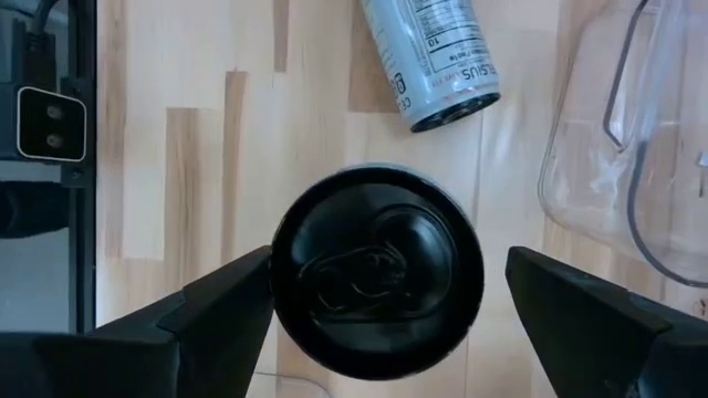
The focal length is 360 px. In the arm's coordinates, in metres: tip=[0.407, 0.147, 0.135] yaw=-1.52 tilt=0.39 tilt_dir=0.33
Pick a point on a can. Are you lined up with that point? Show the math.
Can: at (436, 60)
Where the gripper would land: (393, 263)
Offset right in the image ~ 0.021 m
Offset up in the image ~ 0.092 m
Image right, in the arm's axes = (cos(yaw), sin(yaw)) = (cos(-1.52), sin(-1.52)) = (0.051, -0.999)
Image up, in the arm's axes = (-sin(yaw), cos(yaw)) = (0.999, 0.051)
Move = offset right * image right + offset up * image up = 0.021 * (0.051, -0.999) + 0.092 * (0.999, 0.051) = (0.093, -0.016) m
Target = tip + move = (0.407, 0.147) + (0.093, -0.016) = (0.500, 0.131) m
Length of the move = sqrt(0.093**2 + (-0.016)**2) = 0.094 m
Lined up (within 0.02 m)? 0.094 >= 0.02, so no
